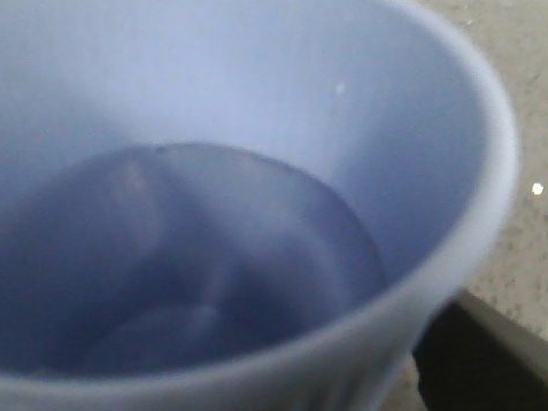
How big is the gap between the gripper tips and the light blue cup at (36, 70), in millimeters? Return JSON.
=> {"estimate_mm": 62}
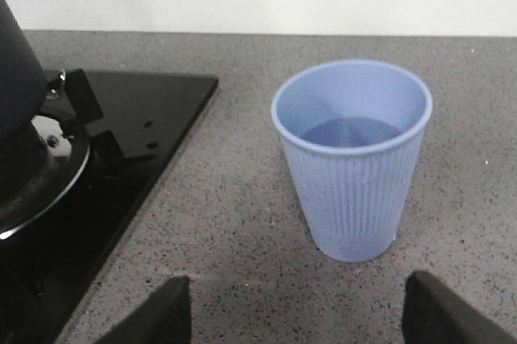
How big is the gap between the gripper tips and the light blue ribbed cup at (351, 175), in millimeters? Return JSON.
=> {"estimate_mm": 110}
